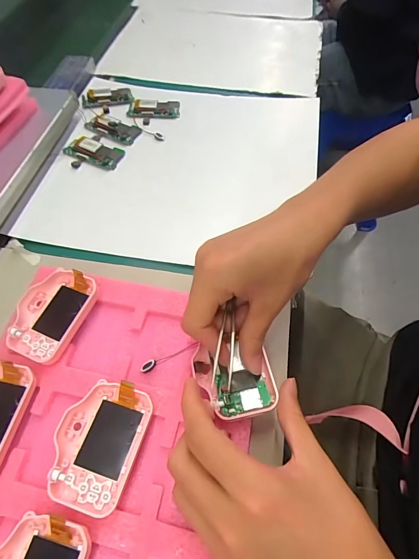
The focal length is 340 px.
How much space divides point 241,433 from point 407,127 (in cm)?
35.3

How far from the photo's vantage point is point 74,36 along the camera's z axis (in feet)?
2.536

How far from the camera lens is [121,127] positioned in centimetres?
46.1

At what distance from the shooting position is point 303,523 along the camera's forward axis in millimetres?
184

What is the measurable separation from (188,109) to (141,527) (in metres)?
0.492

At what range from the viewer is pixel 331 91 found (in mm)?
907

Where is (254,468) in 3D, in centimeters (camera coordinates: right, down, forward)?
(2.6, 10.9, 19.8)

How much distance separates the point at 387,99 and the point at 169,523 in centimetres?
106.0

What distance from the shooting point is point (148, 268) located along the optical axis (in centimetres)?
36.0

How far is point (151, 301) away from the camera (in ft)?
1.066

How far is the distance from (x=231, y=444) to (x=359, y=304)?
107.6cm

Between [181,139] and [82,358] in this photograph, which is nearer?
[82,358]

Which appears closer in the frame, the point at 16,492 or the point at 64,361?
the point at 16,492

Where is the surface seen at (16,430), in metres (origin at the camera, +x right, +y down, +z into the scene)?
(-0.150, 0.117, 0.266)

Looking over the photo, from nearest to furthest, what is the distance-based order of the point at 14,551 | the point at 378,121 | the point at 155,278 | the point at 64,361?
1. the point at 14,551
2. the point at 64,361
3. the point at 155,278
4. the point at 378,121

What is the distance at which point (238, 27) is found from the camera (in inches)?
26.27

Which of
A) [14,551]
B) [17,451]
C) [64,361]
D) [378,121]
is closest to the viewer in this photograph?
[14,551]

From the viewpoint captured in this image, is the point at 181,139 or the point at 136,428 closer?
the point at 136,428

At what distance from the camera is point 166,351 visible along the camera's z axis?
1.008ft

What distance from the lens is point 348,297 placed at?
1162 mm

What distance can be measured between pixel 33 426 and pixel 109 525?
95 millimetres

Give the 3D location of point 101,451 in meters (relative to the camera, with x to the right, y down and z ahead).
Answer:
(-0.081, 0.129, 0.256)

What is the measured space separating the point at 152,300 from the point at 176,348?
0.171 ft
